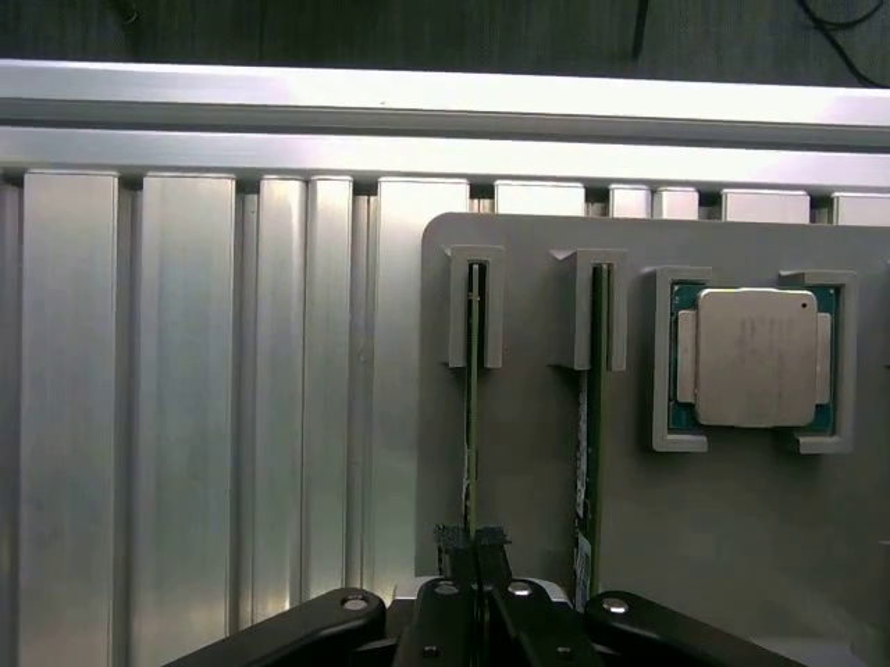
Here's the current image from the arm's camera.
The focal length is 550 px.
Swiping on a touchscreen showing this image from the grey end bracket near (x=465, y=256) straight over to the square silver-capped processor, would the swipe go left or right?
right
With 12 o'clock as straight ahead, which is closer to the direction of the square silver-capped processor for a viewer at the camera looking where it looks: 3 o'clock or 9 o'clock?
3 o'clock
